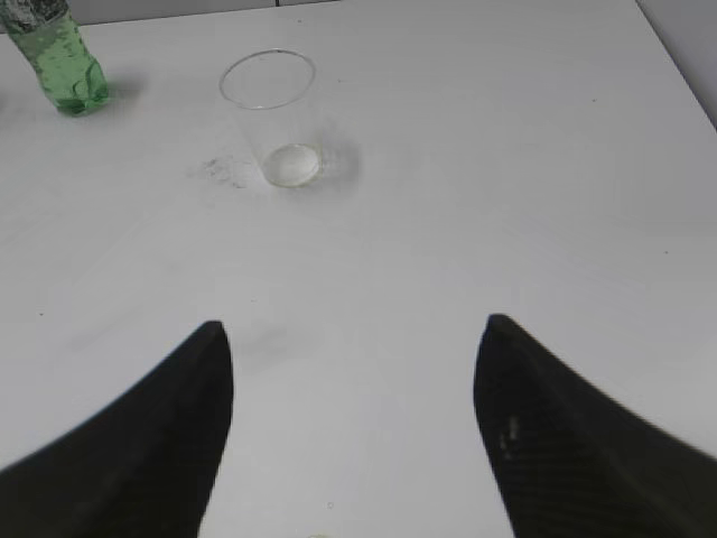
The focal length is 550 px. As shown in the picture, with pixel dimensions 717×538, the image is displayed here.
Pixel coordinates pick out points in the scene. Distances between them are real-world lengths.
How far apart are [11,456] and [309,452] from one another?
187 millimetres

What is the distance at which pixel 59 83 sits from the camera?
1.747ft

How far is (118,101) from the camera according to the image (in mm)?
568

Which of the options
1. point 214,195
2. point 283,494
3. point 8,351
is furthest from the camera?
point 214,195

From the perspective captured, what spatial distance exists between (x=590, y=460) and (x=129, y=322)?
381mm

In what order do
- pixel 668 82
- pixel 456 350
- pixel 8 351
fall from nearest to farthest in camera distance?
pixel 456 350
pixel 8 351
pixel 668 82

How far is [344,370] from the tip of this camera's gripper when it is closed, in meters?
0.25

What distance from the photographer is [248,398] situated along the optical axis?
0.35 m

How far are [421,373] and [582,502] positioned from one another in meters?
0.28

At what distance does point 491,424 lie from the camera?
0.11 meters

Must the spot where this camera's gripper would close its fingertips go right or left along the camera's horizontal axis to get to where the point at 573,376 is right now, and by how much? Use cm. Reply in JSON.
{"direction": "right", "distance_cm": 3.7}

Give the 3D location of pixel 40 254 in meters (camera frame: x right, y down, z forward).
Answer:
(-0.257, 0.005, 0.445)

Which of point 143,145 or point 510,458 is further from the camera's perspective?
point 143,145

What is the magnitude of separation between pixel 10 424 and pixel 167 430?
35.1 cm

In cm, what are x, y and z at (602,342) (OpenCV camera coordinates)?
(15.6, 6.1, 35.8)

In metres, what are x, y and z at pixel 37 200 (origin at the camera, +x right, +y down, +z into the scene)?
(-0.284, -0.042, 0.487)

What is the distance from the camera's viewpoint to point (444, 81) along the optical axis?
54.1 cm

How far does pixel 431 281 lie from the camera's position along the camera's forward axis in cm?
39.7

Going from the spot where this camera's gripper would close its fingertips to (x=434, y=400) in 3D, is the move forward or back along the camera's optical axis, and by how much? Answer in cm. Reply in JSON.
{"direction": "forward", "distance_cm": 22.2}

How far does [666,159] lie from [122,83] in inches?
20.85

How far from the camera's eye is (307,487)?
0.32m

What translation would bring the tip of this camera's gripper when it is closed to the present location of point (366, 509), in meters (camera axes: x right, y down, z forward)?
(0.004, 0.120, 0.188)

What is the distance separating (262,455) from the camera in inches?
13.05

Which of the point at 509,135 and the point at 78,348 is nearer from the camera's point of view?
the point at 78,348

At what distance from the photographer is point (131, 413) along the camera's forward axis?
8.1 cm

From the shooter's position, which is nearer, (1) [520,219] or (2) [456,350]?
(2) [456,350]

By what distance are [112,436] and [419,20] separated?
0.61m
